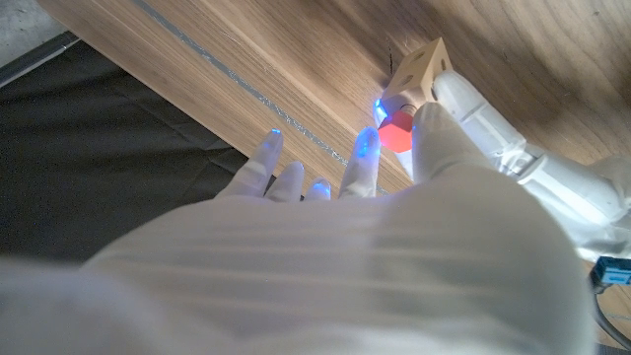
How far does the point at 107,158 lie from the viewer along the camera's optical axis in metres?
0.479

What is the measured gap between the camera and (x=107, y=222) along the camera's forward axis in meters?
0.462

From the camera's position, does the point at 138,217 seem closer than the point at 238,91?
No

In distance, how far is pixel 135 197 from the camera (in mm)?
486

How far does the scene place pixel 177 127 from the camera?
0.536 m

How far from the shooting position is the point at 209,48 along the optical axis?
0.334m

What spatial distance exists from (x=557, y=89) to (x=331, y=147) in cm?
27.4

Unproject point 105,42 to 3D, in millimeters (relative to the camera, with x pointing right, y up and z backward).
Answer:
(-438, 268, -448)

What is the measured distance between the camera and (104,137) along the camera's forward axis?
482 millimetres

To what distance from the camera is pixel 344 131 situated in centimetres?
35.0

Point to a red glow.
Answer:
(394, 135)

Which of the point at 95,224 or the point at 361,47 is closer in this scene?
the point at 361,47

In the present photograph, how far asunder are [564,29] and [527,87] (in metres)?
0.045

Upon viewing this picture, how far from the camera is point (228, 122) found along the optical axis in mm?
484

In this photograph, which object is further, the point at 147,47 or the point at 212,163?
the point at 212,163

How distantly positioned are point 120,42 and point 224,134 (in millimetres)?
235

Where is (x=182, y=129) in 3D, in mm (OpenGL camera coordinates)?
(-336, 126, -540)

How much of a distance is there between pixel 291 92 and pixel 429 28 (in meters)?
0.195
